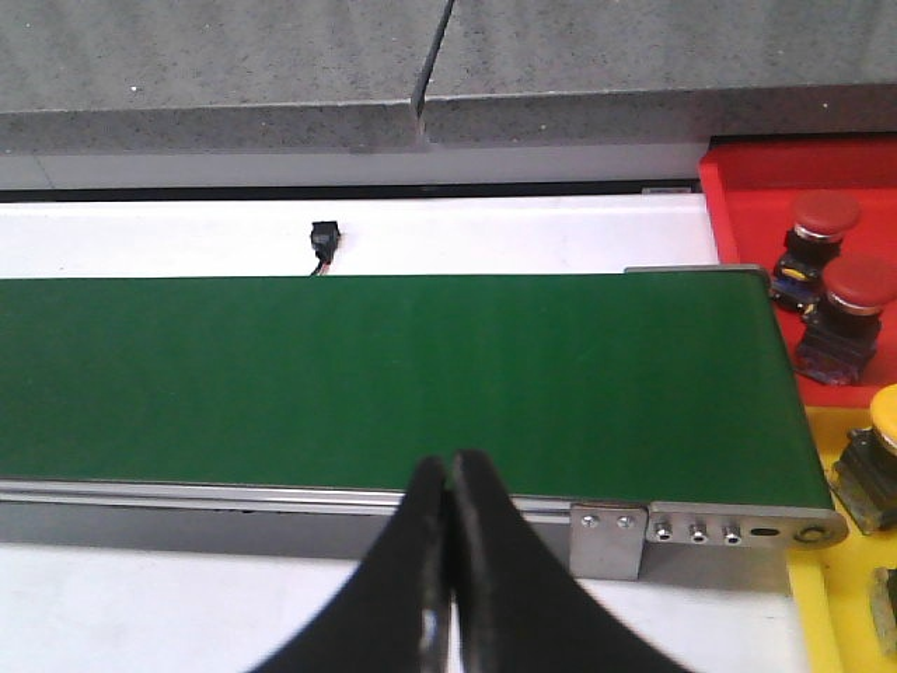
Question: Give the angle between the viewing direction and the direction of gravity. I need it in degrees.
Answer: 43

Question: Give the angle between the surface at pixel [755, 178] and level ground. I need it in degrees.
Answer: 90

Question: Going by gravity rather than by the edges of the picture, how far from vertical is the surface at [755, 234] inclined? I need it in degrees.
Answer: 88

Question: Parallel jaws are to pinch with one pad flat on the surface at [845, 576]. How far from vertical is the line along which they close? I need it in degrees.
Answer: 2

